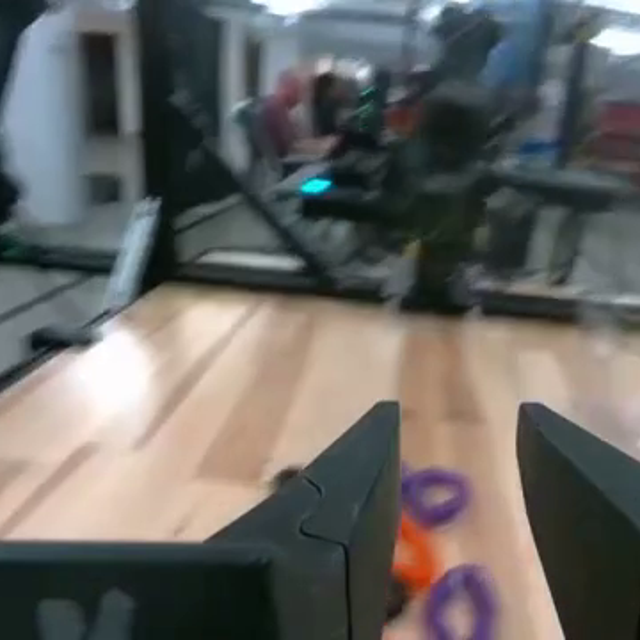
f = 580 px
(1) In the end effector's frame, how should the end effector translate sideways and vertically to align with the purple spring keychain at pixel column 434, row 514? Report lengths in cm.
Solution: 0.9 right, 18.5 down
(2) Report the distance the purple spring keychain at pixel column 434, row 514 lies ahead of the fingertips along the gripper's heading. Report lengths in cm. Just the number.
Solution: 20.4
